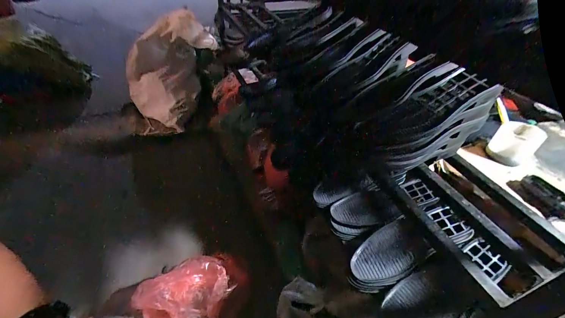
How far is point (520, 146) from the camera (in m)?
0.609
